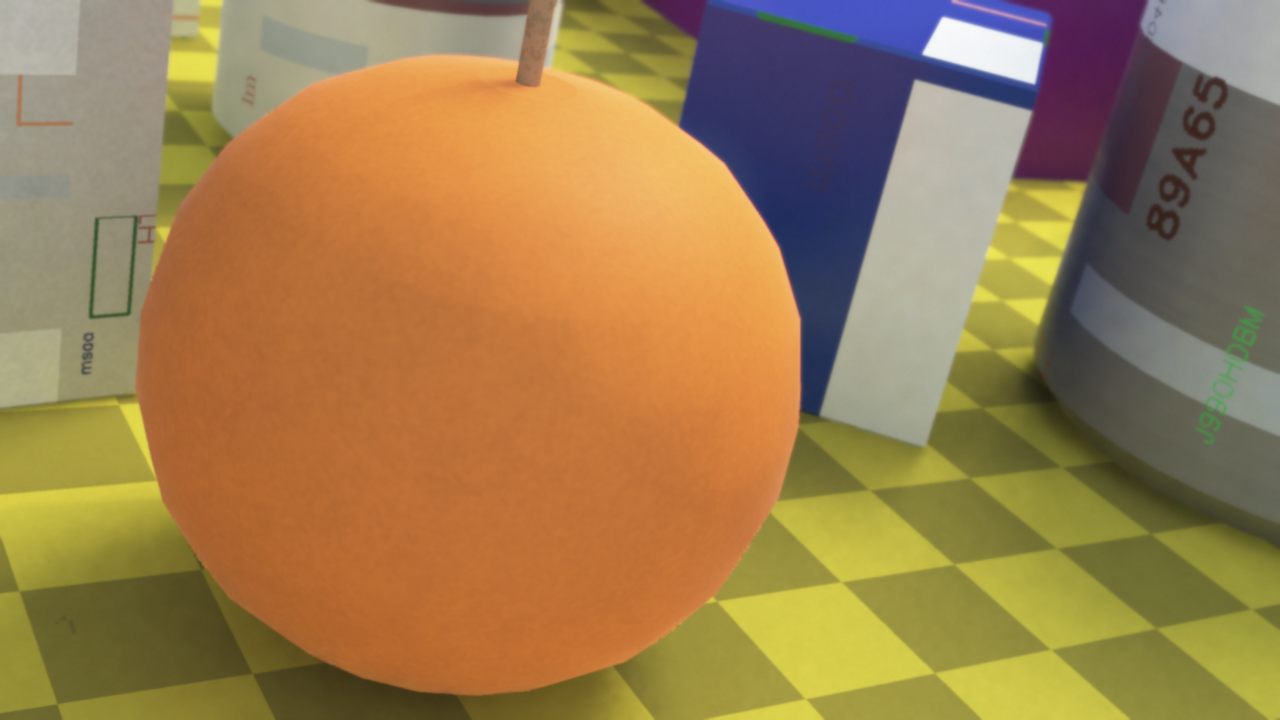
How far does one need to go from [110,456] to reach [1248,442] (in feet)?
0.527

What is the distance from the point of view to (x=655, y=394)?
0.462 feet

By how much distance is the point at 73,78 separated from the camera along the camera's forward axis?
189mm

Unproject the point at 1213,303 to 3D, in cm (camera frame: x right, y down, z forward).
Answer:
(8.5, -0.8, 23.5)

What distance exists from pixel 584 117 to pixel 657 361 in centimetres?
2.7

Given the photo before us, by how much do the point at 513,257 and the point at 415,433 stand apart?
0.017m

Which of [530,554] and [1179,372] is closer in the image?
[530,554]

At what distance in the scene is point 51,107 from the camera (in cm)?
18.9

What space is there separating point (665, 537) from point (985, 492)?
106 millimetres

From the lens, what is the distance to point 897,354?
0.799 ft

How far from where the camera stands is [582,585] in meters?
0.144

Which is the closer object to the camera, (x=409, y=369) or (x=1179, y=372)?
(x=409, y=369)

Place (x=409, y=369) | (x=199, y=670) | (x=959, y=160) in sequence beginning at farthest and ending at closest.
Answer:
(x=959, y=160)
(x=199, y=670)
(x=409, y=369)

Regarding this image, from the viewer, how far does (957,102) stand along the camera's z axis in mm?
227

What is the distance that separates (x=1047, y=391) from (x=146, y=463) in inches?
6.16

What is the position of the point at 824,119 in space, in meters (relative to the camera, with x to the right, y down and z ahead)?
(0.027, -0.035, 0.233)

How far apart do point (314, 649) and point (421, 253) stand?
0.043 m

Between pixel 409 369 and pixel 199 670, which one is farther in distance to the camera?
pixel 199 670

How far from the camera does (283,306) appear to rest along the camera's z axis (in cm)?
13.9

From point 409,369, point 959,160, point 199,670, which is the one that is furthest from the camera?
point 959,160

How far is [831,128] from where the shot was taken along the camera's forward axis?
0.234 m

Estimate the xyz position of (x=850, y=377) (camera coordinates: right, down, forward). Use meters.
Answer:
(0.033, 0.003, 0.247)

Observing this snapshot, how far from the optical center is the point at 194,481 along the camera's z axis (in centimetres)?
14.7
